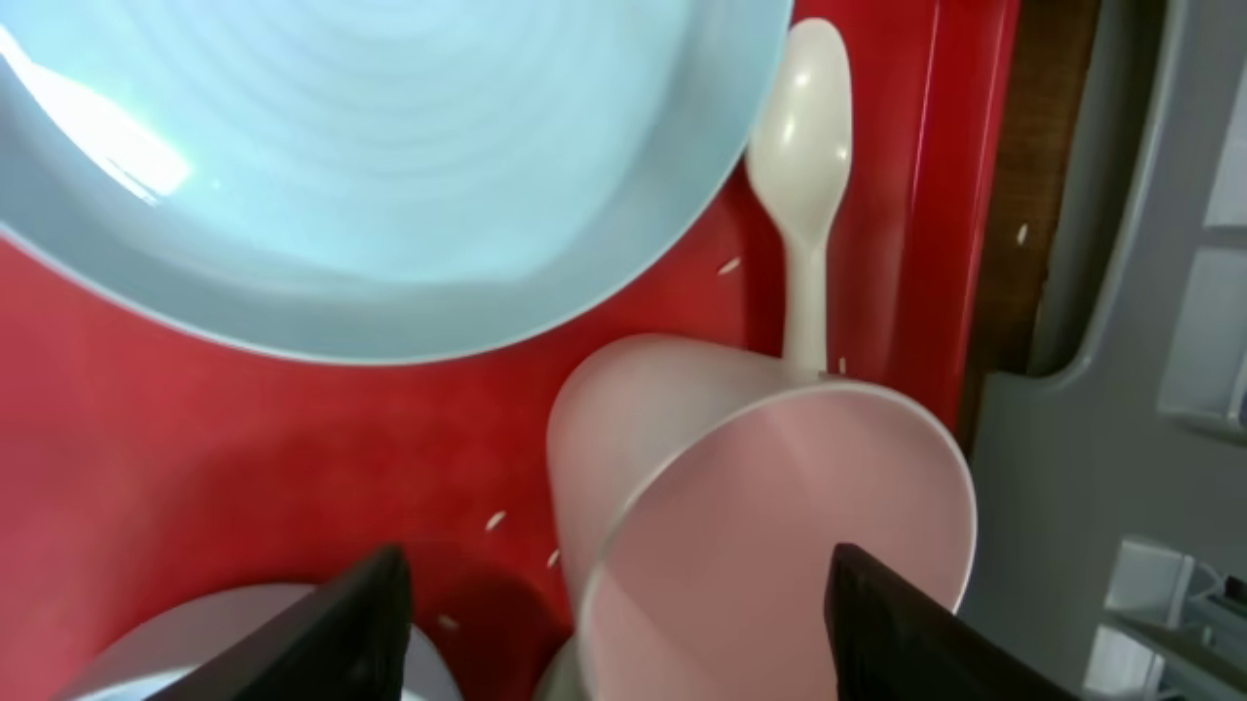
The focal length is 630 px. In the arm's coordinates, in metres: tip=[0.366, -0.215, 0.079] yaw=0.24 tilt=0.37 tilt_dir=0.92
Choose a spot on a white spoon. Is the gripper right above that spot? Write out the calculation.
White spoon: at (799, 156)
Where the gripper would land: (600, 541)
Gap right in the picture ≈ 0.071 m
Gap up in the picture ≈ 0.068 m
Picture right, in the arm's axes = (cos(yaw), sin(yaw)) = (cos(0.24), sin(0.24)) = (0.971, 0.238)
Picture up, in the arm's axes = (-sin(yaw), cos(yaw)) = (-0.238, 0.971)
Move = gap right · picture right + gap up · picture up = 0.071 · (0.971, 0.238) + 0.068 · (-0.238, 0.971) = (0.053, 0.083) m
Target = tip + move = (0.366, -0.215) + (0.053, 0.083) = (0.419, -0.132) m
Length of the move = √(0.053² + 0.083²) = 0.098 m
Lined up (within 0.02 m)? 0.098 ≥ 0.02, so no
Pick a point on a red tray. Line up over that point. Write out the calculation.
Red tray: at (215, 468)
Where the gripper would land: (600, 541)
Gap right in the picture ≈ -0.078 m
Gap up in the picture ≈ -0.009 m (as if seen from straight overhead; perspective puts the point's pixel above the landing spot)
Picture right, in the arm's axes = (cos(yaw), sin(yaw)) = (cos(0.24), sin(0.24)) = (0.971, 0.238)
Picture up, in the arm's axes = (-sin(yaw), cos(yaw)) = (-0.238, 0.971)
Move = gap right · picture right + gap up · picture up = -0.078 · (0.971, 0.238) + (-0.009) · (-0.238, 0.971) = (-0.074, -0.027) m
Target = tip + move = (0.366, -0.215) + (-0.074, -0.027) = (0.292, -0.242) m
Length of the move = √((-0.074)² + (-0.027)²) = 0.079 m
Lined up already (within 0.02 m)? 0.079 ≥ 0.02, so no
